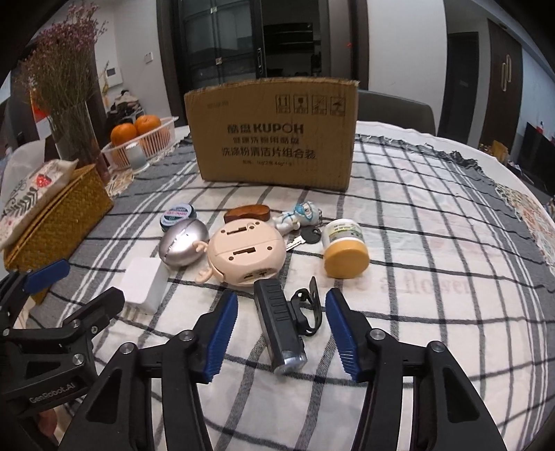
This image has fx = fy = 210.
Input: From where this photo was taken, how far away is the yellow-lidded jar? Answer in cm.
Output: 16.5 cm.
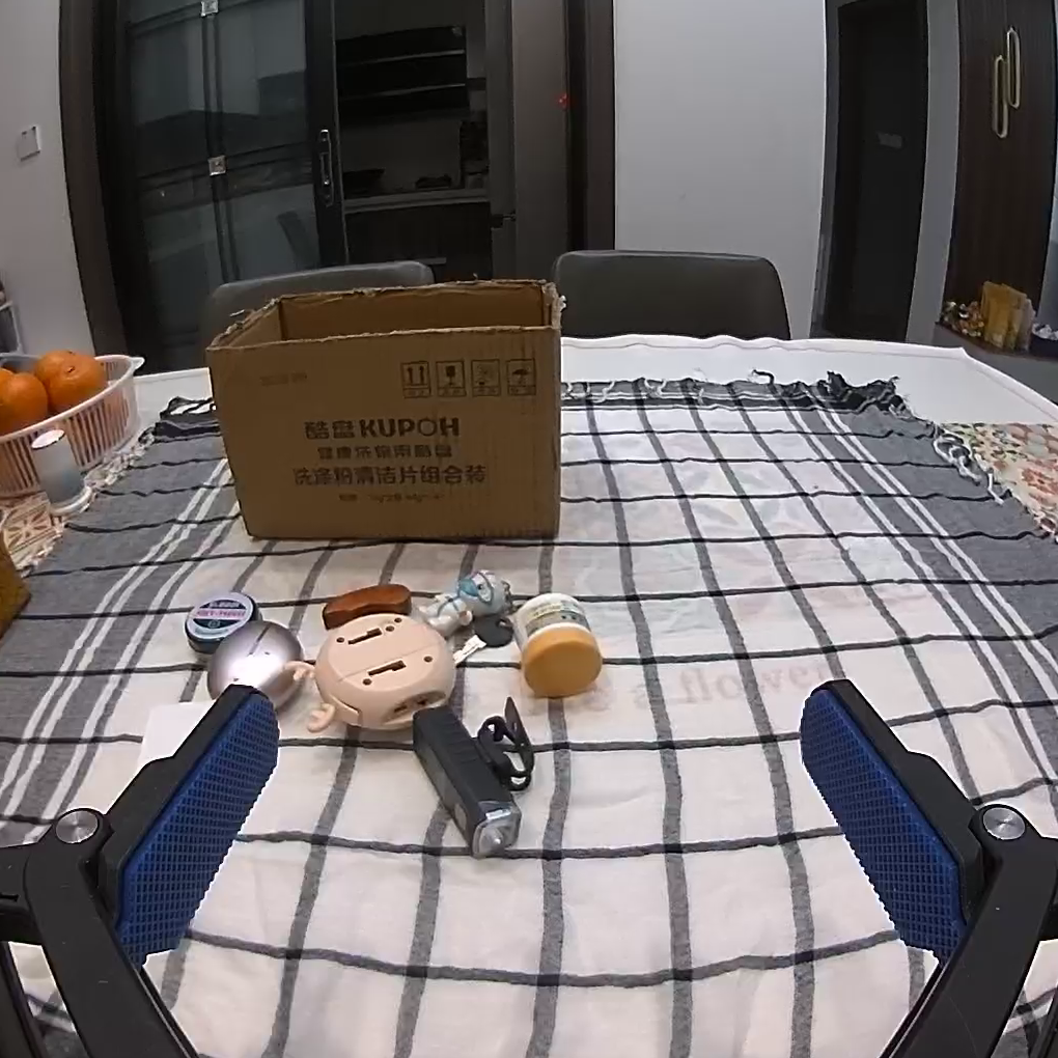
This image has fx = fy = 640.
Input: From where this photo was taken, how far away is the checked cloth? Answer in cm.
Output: 19.8 cm.
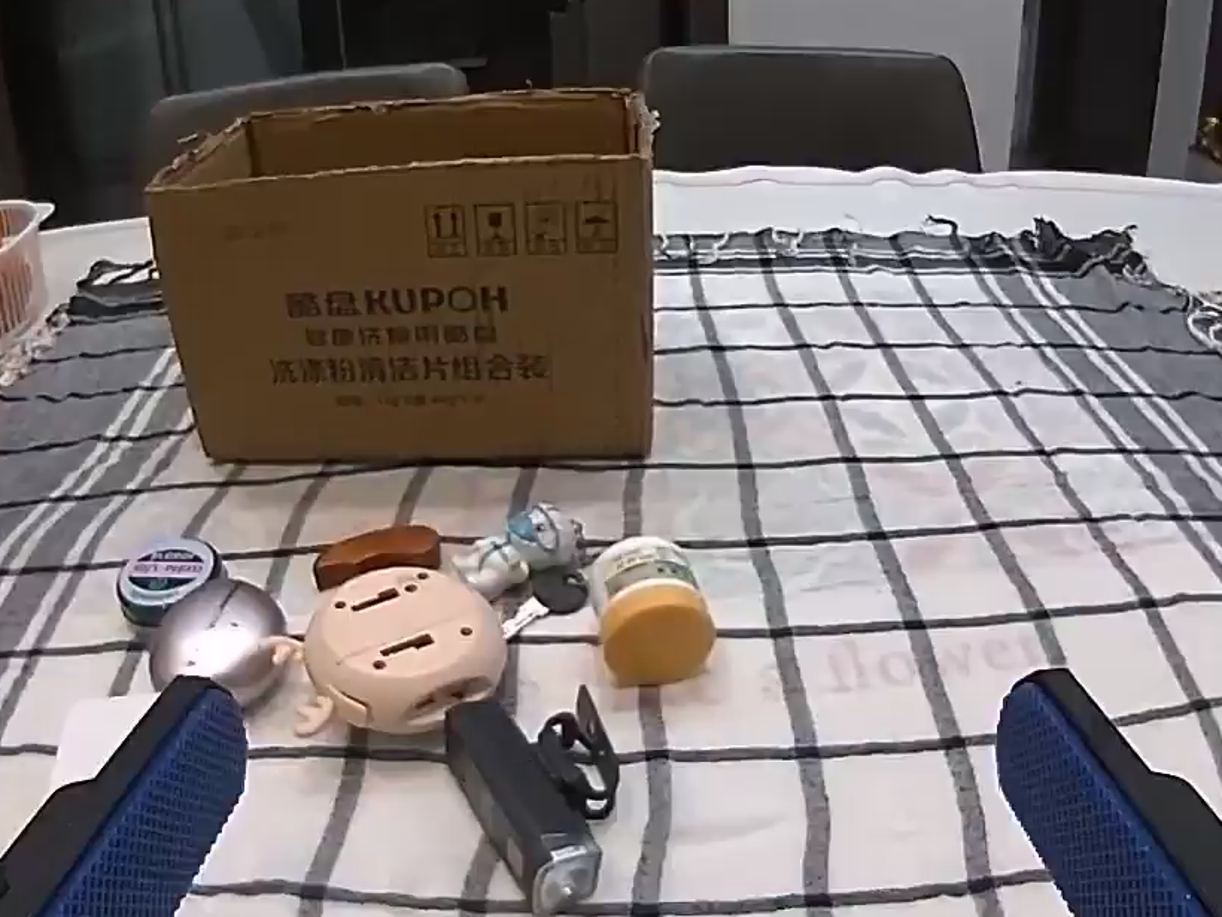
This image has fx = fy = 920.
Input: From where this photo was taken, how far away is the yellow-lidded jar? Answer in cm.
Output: 30.9 cm.
